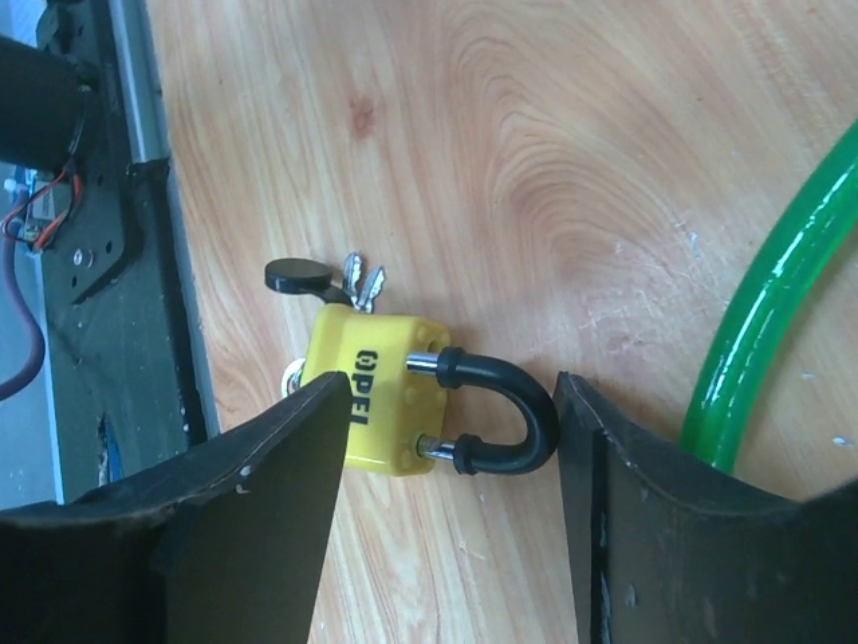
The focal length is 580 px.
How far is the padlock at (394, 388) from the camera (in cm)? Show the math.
Real size ≈ 4.5 cm
Endpoints: (354, 468), (429, 320)
Apparent size = √((429 - 354)² + (468 - 320)²) = 166 px
Depth = focal length × real size / apparent size = 580 × 4.5 / 166 = 15.7 cm
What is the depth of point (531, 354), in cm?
16.0
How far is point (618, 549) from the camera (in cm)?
7.7
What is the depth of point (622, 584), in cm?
7.6
